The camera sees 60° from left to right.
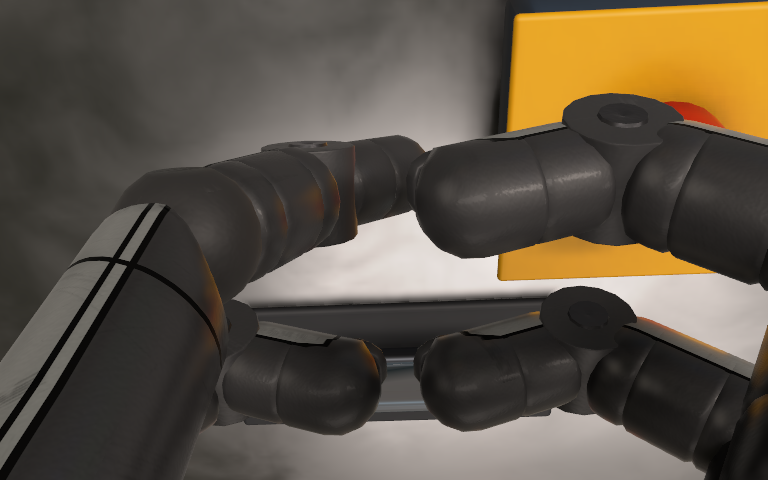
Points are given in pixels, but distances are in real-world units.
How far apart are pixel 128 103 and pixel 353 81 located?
94 mm

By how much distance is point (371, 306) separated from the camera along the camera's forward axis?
0.34 metres

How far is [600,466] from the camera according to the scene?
16.74 inches

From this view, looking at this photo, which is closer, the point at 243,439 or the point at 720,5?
the point at 720,5

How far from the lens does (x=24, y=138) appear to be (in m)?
0.29

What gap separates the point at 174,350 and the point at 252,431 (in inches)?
14.32

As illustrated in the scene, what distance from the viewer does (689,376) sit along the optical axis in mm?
101

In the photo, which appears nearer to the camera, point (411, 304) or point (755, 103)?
point (755, 103)

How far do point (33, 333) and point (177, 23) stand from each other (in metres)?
0.22

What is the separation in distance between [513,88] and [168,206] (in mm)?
167

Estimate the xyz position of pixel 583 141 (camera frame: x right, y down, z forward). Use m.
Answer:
(0.026, -0.013, 0.088)

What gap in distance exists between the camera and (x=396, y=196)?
12.4 centimetres

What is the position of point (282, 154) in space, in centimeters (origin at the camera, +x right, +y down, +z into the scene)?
(-1.6, -1.3, 10.2)

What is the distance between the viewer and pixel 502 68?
262mm

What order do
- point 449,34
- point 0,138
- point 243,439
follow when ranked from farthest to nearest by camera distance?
point 243,439
point 0,138
point 449,34

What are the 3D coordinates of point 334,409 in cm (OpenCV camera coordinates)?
(-0.8, 2.7, 10.6)

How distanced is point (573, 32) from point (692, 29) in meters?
0.04

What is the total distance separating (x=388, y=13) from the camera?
25.5 cm

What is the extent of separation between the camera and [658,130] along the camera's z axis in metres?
0.09

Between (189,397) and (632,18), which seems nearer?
(189,397)

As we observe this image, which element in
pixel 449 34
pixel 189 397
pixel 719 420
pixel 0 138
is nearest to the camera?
pixel 189 397

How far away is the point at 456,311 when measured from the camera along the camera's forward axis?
0.34 meters

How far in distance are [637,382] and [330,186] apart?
0.06 m
